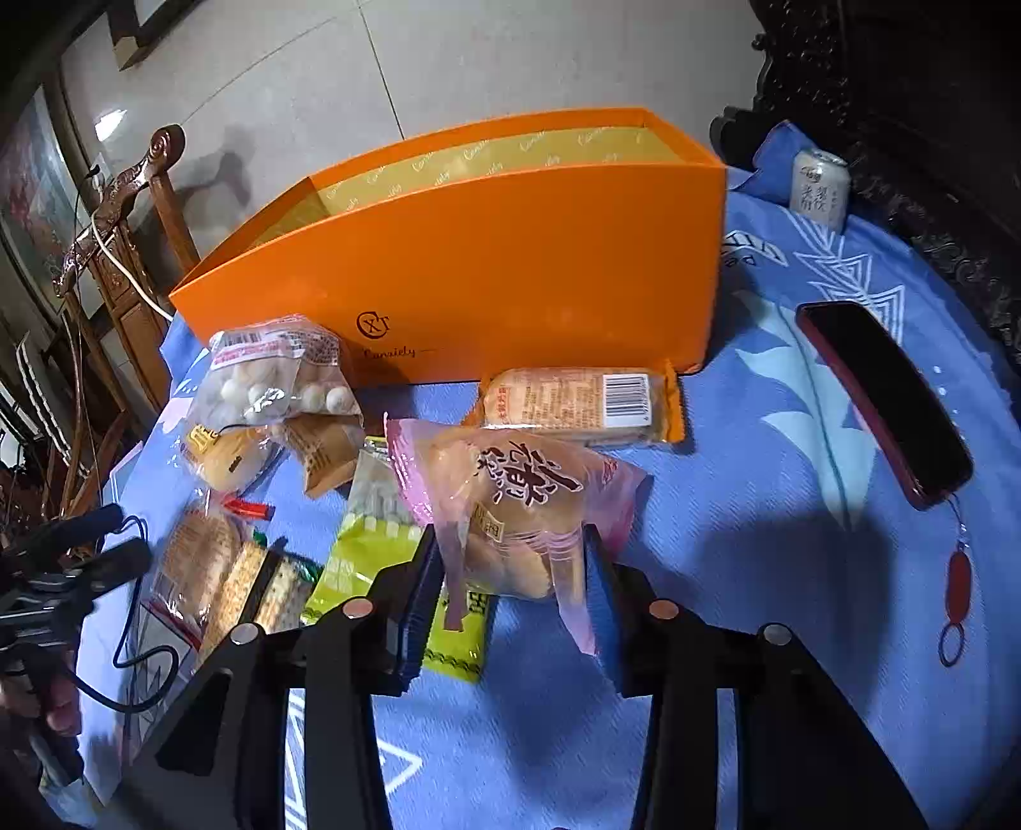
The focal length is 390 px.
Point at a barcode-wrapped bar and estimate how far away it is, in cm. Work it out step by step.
Position in the image: (575, 403)
Opposite edges: (474, 409), (680, 402)
Apparent size = √((680 - 474)² + (409 - 402)²) = 206 px
Actual size ≈ 9.9 cm
Distance = focal length · actual size / apparent size = 390 · 9.9 / 206 = 18.7 cm
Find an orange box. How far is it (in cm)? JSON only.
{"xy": [511, 269], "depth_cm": 16.2}
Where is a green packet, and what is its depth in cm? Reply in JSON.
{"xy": [364, 550], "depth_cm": 15.2}
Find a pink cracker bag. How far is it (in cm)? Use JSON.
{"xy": [505, 498], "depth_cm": 12.9}
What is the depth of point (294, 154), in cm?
40.4
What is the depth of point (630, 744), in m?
0.104
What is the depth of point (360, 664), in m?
0.064
